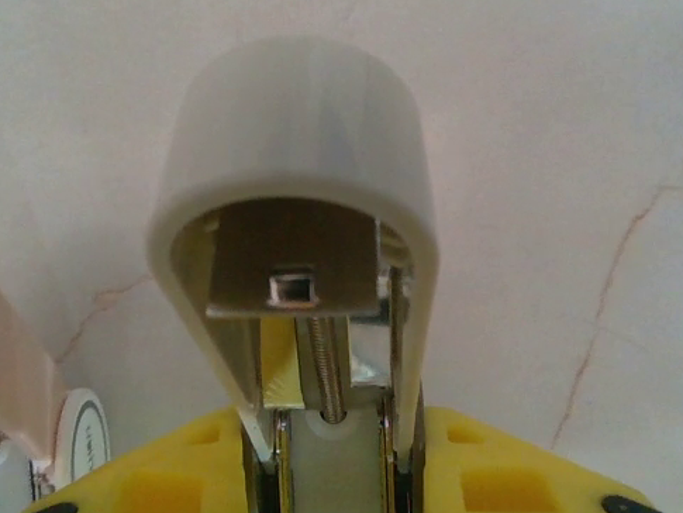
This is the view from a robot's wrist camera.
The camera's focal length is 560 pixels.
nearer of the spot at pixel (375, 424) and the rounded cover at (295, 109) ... the rounded cover at (295, 109)
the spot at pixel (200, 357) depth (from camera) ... 114 millimeters
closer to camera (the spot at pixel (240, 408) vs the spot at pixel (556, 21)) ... the spot at pixel (240, 408)
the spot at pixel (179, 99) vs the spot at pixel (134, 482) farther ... the spot at pixel (179, 99)
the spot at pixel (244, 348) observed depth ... 70 millimeters
